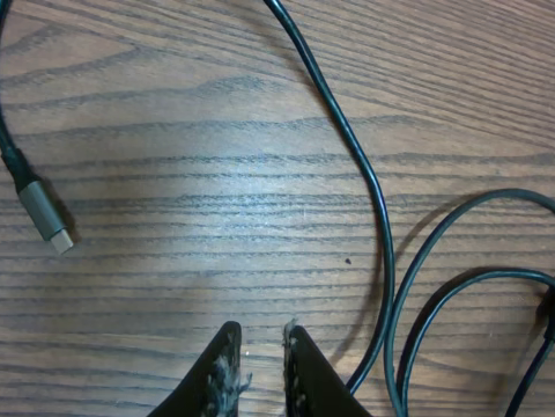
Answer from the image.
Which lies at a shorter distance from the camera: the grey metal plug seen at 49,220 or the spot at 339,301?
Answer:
the grey metal plug seen at 49,220
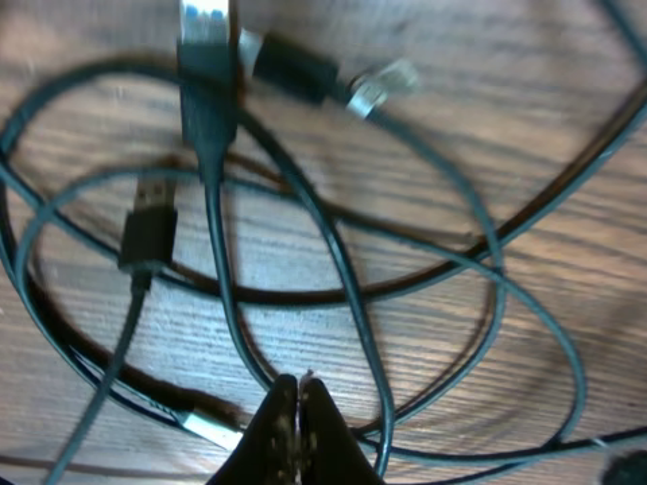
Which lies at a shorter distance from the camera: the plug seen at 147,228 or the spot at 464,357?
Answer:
the plug seen at 147,228
